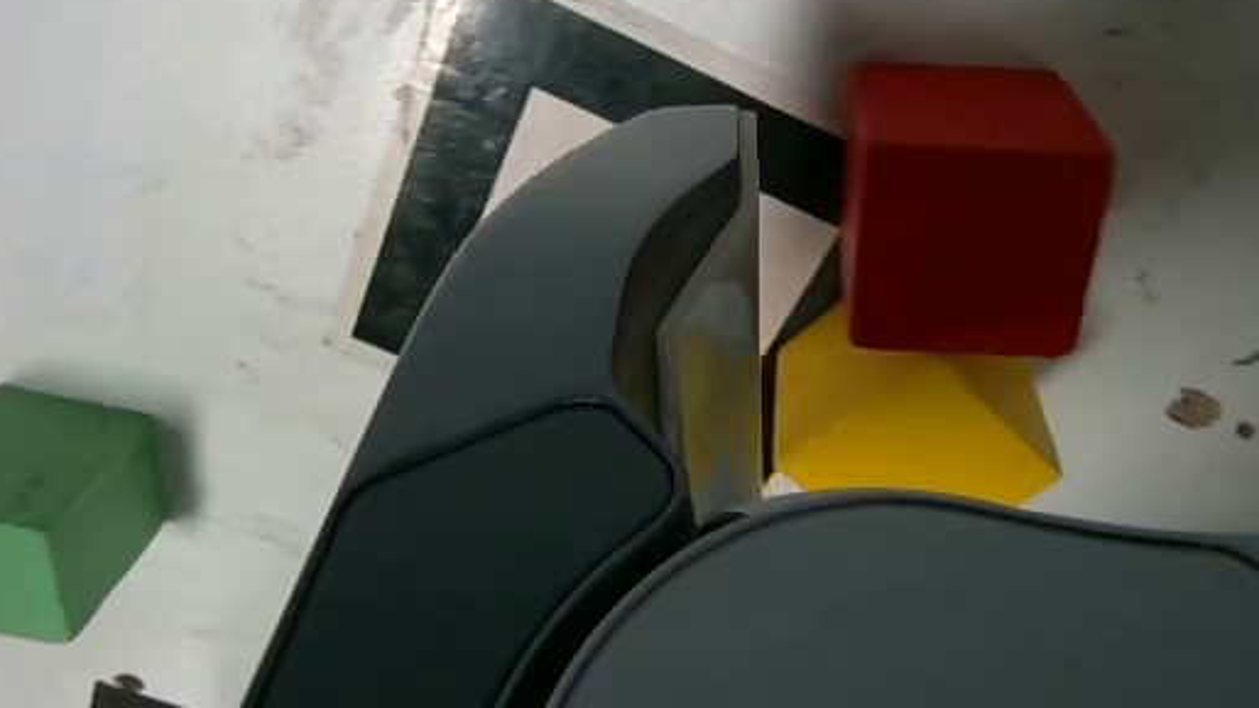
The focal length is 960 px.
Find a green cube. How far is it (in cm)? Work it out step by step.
Position in the image: (47, 508)
Edge pixels: (30, 637), (70, 398)
Size in the image = √((70 - 30)² + (637 - 398)²) = 242 px
Real size ≈ 5.7 cm
Depth = focal length · real size / size in the image = 960 · 5.7 / 242 = 22.6 cm
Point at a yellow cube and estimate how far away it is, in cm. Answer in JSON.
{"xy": [917, 420], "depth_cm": 18.8}
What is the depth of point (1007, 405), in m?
0.19
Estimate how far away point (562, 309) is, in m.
0.09
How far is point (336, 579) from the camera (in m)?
0.07
